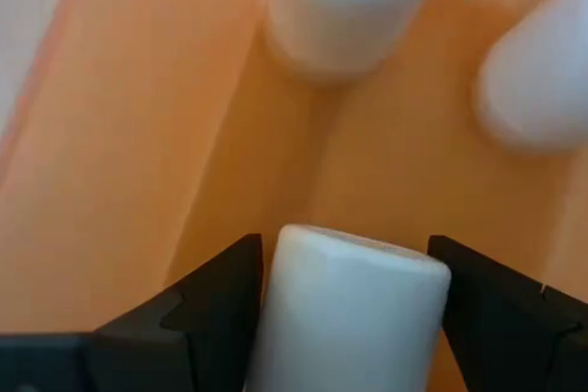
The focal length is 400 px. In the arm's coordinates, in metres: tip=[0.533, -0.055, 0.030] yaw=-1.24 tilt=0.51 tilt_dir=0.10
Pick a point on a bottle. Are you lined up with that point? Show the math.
Bottle: at (337, 325)
Where the gripper would land: (347, 252)
Gap right in the picture ≈ -0.009 m
Gap up in the picture ≈ -0.014 m
Picture right, in the arm's axes = (cos(yaw), sin(yaw)) = (cos(-1.24), sin(-1.24)) = (0.325, -0.946)
Picture up, in the arm's axes = (-sin(yaw), cos(yaw)) = (0.946, 0.325)
Move = gap right × picture right + gap up × picture up = -0.009 × (0.325, -0.946) + (-0.014) × (0.946, 0.325) = (-0.016, 0.004) m
New position = tip + move = (0.533, -0.055) + (-0.016, 0.004) = (0.517, -0.051) m
Distance to move = √((-0.016)² + 0.004²) = 0.016 m
Lined up (within 0.02 m)? 0.016 < 0.02, so yes
